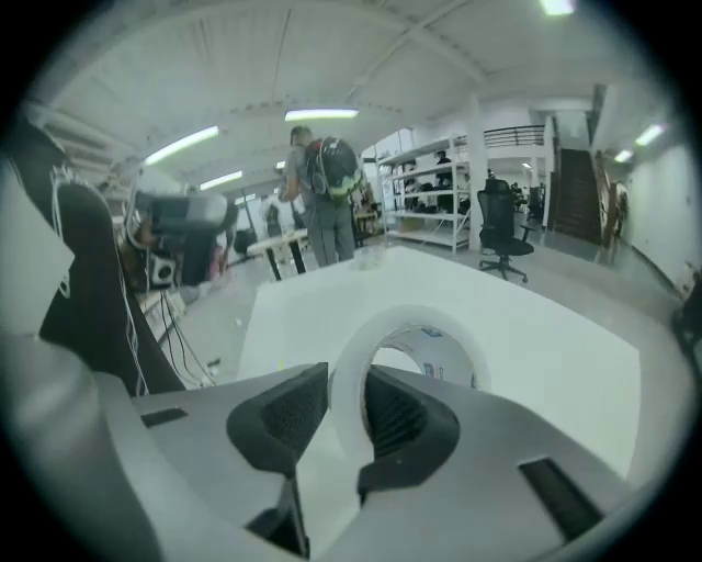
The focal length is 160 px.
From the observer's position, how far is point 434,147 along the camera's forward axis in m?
1.977

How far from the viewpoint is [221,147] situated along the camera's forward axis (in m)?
2.042

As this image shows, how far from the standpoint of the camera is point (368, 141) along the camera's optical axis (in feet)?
10.999

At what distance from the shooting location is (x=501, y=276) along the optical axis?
4.599 ft

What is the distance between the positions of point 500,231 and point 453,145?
53.08 inches

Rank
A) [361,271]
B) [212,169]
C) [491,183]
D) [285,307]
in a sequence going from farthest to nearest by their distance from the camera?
[212,169] > [491,183] > [361,271] > [285,307]

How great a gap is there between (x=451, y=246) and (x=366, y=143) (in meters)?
3.311

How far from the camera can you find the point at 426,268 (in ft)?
1.338

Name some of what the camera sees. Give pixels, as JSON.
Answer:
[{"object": "roll", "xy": [439, 322]}]

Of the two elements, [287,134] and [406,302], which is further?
[287,134]

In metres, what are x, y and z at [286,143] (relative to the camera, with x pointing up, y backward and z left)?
(2.963, -2.819, 1.360)

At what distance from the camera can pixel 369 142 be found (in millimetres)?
3428

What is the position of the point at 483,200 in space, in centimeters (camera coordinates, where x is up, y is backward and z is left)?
(86.7, -138.9, -142.7)

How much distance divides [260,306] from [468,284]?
49.5cm

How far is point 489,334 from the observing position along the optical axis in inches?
7.62

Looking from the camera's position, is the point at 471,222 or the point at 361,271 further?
the point at 471,222

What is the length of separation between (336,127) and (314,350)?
3.957 metres

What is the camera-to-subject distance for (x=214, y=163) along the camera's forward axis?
7.982ft
